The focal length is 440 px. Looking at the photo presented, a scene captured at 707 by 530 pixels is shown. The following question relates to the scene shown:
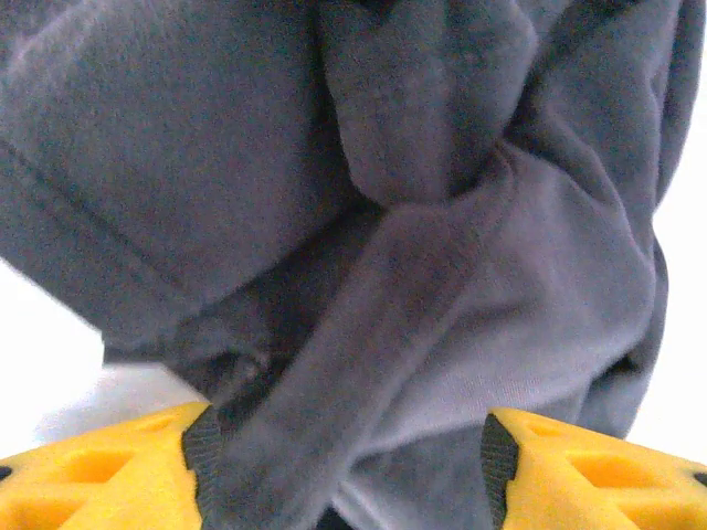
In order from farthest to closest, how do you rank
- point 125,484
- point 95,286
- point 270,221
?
point 270,221, point 95,286, point 125,484

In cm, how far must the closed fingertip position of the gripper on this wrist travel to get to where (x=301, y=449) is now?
3.5

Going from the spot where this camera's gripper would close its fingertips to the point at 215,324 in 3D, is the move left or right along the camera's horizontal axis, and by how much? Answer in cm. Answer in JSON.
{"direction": "left", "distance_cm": 4.4}

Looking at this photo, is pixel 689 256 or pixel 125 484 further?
pixel 689 256

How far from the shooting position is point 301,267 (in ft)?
0.506

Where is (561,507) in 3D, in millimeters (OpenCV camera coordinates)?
(31, 34, 61)

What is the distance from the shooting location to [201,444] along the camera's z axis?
0.085 metres

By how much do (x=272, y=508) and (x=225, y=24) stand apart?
133 millimetres

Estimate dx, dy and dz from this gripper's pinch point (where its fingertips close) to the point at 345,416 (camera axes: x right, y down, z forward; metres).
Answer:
(-0.001, 0.007, 0.027)

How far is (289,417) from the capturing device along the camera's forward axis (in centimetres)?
12.4

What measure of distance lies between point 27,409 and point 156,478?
0.101m

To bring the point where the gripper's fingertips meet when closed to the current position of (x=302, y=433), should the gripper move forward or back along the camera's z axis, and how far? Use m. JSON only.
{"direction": "forward", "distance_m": 0.029}

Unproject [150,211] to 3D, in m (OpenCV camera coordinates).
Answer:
(-0.054, -0.016, 0.120)

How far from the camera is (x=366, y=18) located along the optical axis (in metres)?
0.123

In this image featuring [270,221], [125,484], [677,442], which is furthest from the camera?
[677,442]

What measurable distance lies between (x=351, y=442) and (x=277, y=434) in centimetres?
2.1

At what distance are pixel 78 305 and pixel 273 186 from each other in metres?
0.064

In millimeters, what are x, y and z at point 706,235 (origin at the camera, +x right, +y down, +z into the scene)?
(278, -25, 331)

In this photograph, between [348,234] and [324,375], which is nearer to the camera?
[324,375]

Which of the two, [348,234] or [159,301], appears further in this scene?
[348,234]

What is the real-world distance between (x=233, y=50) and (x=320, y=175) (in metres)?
0.044

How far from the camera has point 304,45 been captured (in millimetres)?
128

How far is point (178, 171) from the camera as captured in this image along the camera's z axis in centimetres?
12.1

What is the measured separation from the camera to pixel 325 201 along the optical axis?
0.146m

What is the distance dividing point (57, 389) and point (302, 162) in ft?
0.353

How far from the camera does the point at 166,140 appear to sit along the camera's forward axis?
117mm

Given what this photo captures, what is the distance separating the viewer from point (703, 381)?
1.410 feet
